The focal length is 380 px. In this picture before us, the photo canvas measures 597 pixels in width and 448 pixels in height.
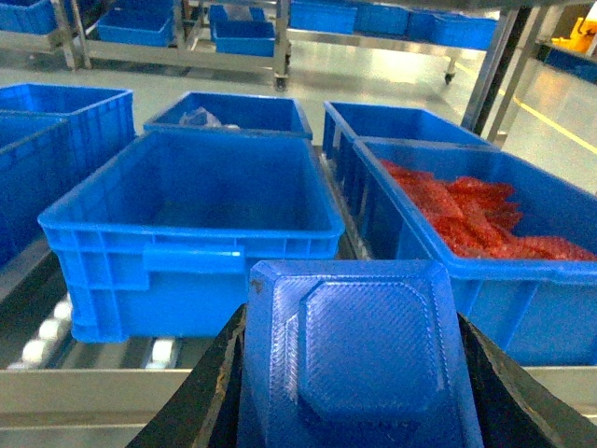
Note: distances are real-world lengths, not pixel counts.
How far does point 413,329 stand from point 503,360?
0.02m

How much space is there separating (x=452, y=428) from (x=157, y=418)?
0.172 ft

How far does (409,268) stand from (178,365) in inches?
17.69

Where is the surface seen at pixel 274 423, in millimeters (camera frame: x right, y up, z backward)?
(-6, -33, -65)

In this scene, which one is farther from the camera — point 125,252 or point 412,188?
point 412,188

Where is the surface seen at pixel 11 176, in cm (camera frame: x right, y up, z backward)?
(-44.3, 8.3, -56.2)

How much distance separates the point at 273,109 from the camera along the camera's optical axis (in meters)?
1.17

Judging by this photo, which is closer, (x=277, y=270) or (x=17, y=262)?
(x=277, y=270)

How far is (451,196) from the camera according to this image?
72.2 centimetres

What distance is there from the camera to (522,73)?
97.6cm

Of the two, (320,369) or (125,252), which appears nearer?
(320,369)

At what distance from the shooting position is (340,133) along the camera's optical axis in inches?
37.08

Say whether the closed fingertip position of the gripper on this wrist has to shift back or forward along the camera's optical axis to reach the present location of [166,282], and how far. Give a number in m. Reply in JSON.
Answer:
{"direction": "forward", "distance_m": 0.312}

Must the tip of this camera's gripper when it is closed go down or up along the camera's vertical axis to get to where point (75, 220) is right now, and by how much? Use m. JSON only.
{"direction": "up", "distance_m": 0.036}

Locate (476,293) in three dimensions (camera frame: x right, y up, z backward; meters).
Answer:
(0.174, -0.063, -0.388)

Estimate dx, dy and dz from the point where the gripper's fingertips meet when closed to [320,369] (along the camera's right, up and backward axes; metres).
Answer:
(-0.006, -0.002, 0.032)

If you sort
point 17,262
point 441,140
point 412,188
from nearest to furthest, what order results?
point 17,262, point 412,188, point 441,140

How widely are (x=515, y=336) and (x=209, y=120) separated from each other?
81.3 cm

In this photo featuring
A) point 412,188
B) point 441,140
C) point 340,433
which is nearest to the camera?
point 340,433

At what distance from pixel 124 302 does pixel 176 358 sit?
0.303 feet

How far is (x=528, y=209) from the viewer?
735mm

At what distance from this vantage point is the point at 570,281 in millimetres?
379

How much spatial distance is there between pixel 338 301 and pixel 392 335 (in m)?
0.01

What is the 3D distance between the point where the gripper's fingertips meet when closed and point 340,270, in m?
0.03

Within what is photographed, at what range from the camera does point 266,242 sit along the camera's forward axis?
396 millimetres

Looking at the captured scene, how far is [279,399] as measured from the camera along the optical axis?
0.07 metres

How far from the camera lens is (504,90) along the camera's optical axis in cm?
102.2
